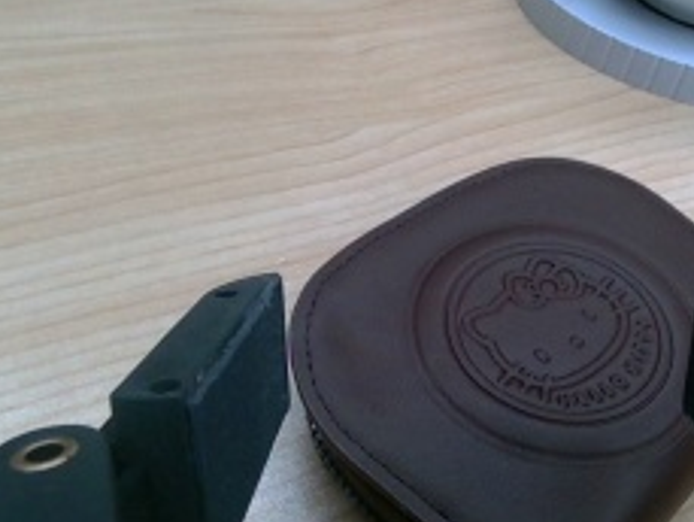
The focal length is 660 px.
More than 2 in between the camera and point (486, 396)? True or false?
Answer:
True
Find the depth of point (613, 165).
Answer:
8.7 in
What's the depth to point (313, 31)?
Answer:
10.7 in
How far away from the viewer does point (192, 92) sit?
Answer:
9.4 in
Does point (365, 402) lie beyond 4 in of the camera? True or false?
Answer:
True
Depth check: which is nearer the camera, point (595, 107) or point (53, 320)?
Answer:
Point (53, 320)
